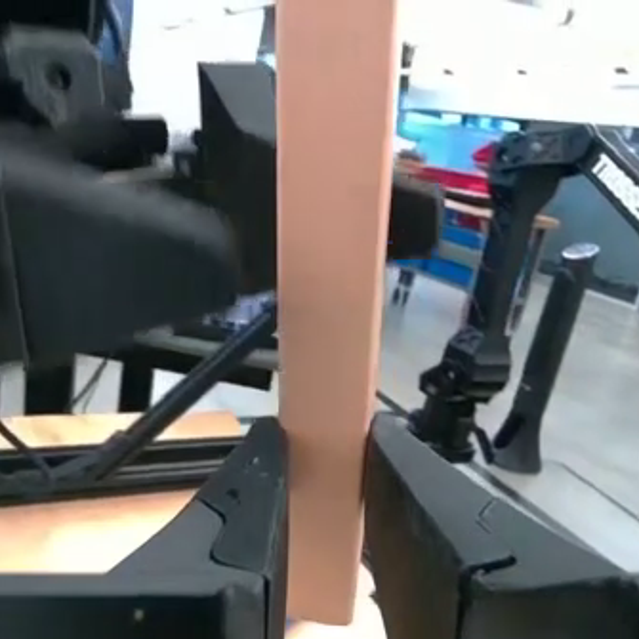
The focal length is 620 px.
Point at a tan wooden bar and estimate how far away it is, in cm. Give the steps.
Location: (334, 287)
Edges: (279, 312), (380, 312)
Apparent span = 380 - 279 = 101 px
Actual span: about 1.5 cm
Distance from the camera = focal length * actual span / apparent span = 620 * 1.5 / 101 = 9.2 cm
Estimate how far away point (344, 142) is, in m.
0.08
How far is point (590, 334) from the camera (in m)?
5.27
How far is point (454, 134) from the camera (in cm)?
513.9
